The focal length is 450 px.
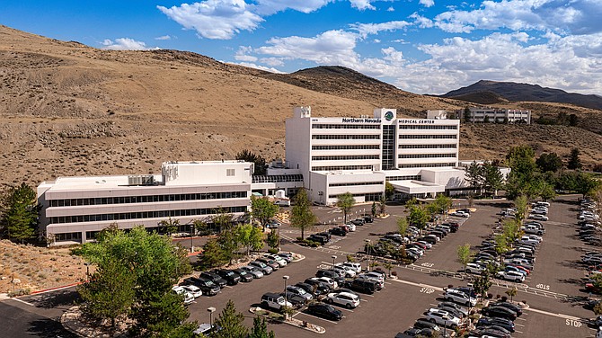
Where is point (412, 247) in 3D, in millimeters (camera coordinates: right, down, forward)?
(15531, 10915, 61938)

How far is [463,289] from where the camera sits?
153 feet

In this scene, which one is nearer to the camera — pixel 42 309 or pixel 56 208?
pixel 42 309

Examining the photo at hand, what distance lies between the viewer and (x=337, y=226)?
7269cm

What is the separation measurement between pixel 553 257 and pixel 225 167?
5016cm

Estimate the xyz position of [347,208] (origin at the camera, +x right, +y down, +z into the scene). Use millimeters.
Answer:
(7935, 6702, 76500)

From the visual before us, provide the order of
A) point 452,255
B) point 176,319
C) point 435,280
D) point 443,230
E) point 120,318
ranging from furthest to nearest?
point 443,230 → point 452,255 → point 435,280 → point 120,318 → point 176,319

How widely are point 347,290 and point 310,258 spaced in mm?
13599

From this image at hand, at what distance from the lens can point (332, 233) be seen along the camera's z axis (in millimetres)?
71062

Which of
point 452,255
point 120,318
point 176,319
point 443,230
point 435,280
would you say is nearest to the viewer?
point 176,319

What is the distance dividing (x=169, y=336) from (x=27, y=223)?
4209cm

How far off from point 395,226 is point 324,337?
42076 mm

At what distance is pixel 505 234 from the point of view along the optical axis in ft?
200

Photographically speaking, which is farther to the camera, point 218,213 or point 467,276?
point 218,213

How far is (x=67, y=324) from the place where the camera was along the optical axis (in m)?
38.5

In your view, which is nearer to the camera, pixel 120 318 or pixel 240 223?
pixel 120 318

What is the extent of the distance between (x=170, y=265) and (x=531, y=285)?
129 ft

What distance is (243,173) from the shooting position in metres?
74.6

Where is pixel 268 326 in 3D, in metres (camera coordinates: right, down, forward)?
(-2.86, 13.73, 38.84)

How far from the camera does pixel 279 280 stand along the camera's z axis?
50594mm

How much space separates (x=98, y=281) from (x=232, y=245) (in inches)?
771

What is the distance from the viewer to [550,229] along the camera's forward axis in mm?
76375

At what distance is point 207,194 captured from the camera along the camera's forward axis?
232 feet
